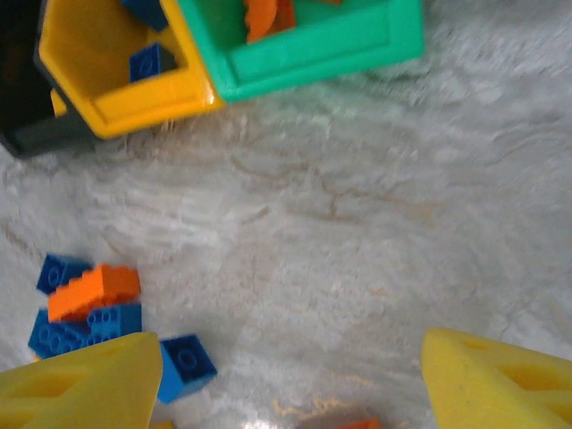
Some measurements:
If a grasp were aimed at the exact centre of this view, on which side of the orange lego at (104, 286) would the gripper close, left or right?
right
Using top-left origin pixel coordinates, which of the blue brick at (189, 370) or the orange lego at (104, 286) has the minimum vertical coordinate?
the orange lego
